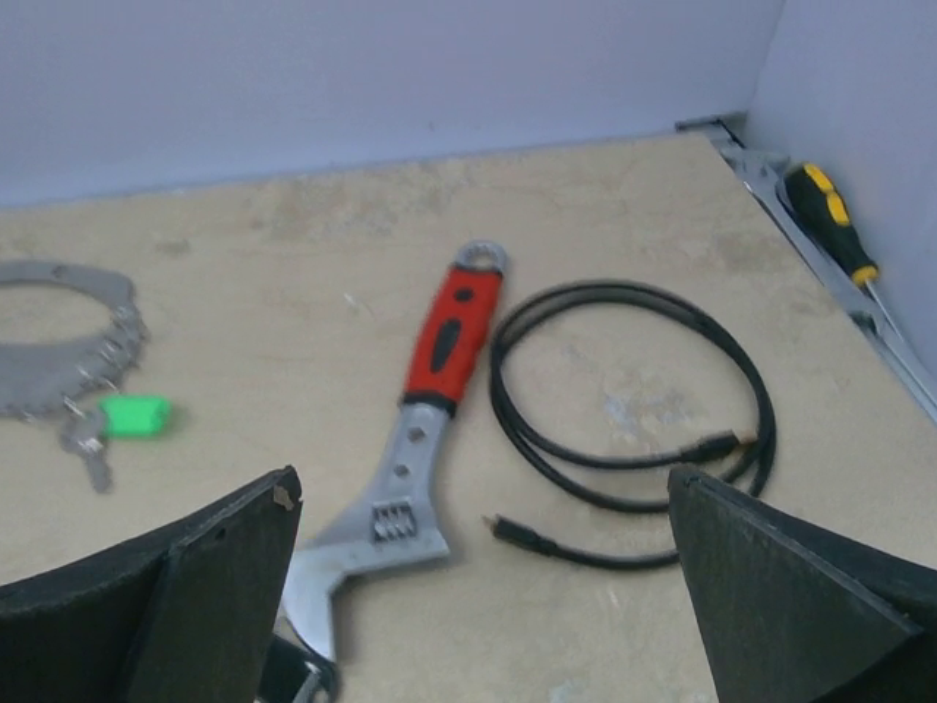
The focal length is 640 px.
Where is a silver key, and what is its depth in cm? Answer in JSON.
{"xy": [85, 425], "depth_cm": 32.2}
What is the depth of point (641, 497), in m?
0.29
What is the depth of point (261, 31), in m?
0.43
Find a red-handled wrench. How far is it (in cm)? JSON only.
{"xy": [382, 535], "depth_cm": 26.7}
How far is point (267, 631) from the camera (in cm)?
12.4
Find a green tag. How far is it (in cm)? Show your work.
Position in the image: (136, 413)
Edges: (106, 416), (169, 416)
Span in pixels = 169 − 106 = 63 px
Actual span ≈ 3.3 cm
Depth = focal length × actual span / span in pixels = 640 × 3.3 / 63 = 33.5 cm
